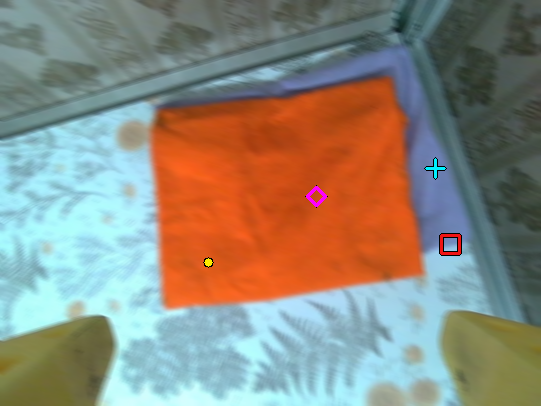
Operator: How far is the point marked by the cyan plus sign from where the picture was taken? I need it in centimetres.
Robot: Around 34.0 cm.
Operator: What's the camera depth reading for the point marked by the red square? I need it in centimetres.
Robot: Around 33.9 cm.
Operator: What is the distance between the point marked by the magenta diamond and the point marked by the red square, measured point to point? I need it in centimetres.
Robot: Around 14.9 cm.
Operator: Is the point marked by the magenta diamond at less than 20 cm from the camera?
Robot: No.
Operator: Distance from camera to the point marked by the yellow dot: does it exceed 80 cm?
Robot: No.
